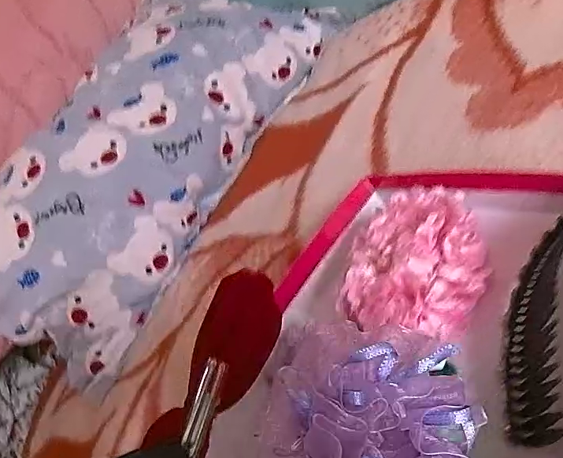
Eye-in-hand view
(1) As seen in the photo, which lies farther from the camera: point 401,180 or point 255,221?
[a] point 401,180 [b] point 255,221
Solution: b
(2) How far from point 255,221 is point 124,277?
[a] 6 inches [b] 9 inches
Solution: a
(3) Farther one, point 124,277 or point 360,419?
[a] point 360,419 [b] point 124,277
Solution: b
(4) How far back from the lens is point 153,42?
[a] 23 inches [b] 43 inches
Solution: a
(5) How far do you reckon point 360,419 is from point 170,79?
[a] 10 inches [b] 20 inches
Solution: b
